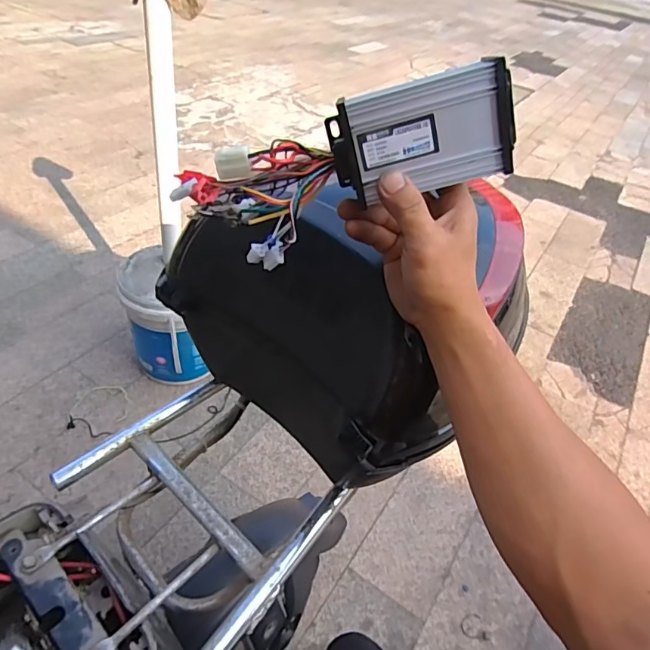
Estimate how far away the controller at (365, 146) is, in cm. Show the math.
Edges: (172, 201), (506, 64)
True span ≈ 25.5 cm
Apparent span = √((506 - 172)² + (201 - 64)²) = 361 px
Focal length ≈ 500 px
Distance from the camera = focal length · true span / apparent span = 500 · 25.5 / 361 = 35.3 cm
